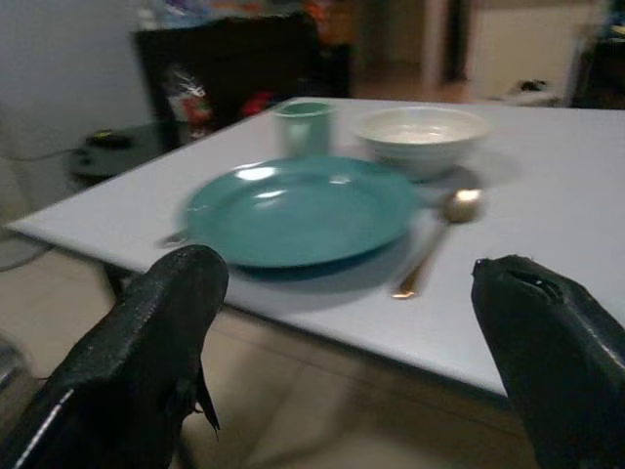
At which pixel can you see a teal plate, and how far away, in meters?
column 299, row 210, 0.435 m

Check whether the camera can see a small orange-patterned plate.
no

